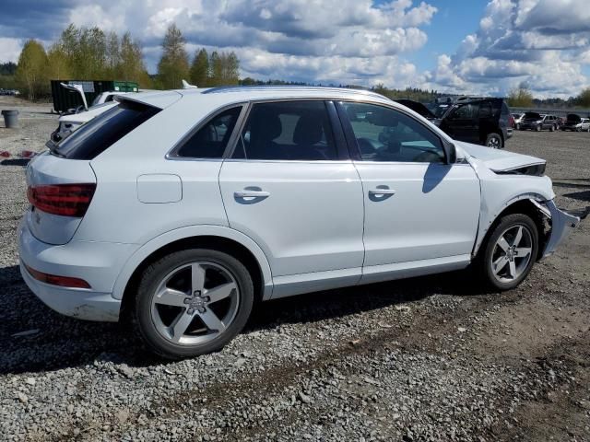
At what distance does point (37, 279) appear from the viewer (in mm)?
3100

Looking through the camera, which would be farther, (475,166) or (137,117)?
(475,166)

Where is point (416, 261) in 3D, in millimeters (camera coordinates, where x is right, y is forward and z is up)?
(982, 4078, -325)

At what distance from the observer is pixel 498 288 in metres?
4.67

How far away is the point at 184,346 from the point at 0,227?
4224mm

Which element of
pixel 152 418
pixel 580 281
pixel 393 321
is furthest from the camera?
pixel 580 281

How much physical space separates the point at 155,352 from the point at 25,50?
82.9 metres

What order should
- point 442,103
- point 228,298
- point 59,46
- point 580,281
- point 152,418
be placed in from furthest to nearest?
point 59,46 > point 442,103 > point 580,281 > point 228,298 > point 152,418

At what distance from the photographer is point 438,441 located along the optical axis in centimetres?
272

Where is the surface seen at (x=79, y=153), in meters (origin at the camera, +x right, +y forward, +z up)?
(-1.35, 3.15, 0.42)

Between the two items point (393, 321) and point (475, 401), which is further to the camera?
point (393, 321)

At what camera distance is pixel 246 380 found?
127 inches

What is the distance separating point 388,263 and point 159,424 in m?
2.05

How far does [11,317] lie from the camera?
12.9 feet

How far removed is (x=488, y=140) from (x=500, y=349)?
1417cm

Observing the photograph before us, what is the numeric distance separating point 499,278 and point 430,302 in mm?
712

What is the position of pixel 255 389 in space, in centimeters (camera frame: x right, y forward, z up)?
(-24, 314, -106)

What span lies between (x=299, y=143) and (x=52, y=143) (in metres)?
2.01

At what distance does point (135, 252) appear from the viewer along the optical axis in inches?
119

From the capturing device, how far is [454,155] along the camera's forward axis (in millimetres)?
4082

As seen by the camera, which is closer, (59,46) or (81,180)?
(81,180)

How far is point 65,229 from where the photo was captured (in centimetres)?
295

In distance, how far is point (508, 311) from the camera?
4.38m
